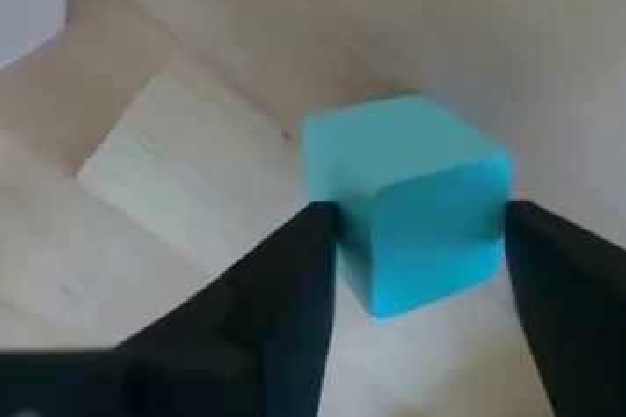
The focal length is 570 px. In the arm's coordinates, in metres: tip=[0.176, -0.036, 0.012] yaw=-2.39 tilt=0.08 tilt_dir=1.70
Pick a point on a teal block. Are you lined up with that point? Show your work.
Teal block: pixel (408, 226)
Where the gripper would land: (420, 230)
Gap right in the image: about -0.002 m
Gap up in the image: about 0.006 m
Image right, in the arm's axes = (cos(yaw), sin(yaw)) = (cos(-2.39), sin(-2.39)) = (-0.731, -0.683)
Image up, in the arm's axes = (-sin(yaw), cos(yaw)) = (0.683, -0.731)
Move = gap right * image right + gap up * image up = -0.002 * (-0.731, -0.683) + 0.006 * (0.683, -0.731) = (0.006, -0.003) m
Target = tip + move = (0.176, -0.036) + (0.006, -0.003) = (0.182, -0.039) m
Length of the move = sqrt(0.006^2 + (-0.003)^2) = 0.007 m
Lined up (within 0.02 m)? 0.007 < 0.02, so yes
